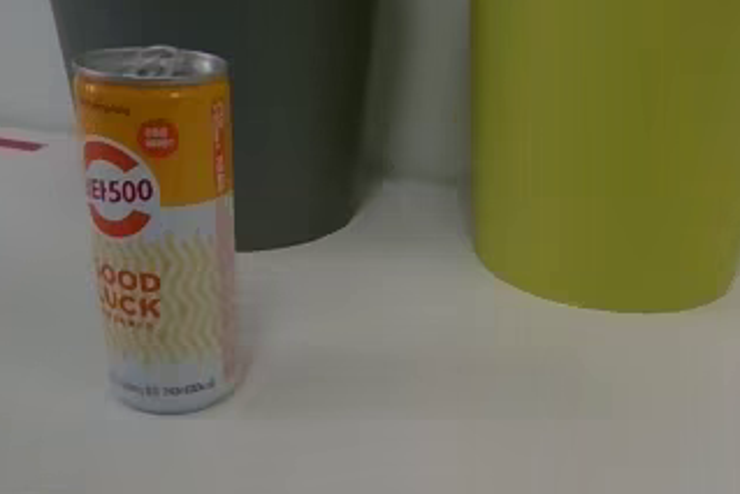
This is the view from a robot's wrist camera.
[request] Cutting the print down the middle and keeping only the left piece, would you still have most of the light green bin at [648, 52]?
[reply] No.
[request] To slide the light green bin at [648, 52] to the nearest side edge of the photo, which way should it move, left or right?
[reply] Right.
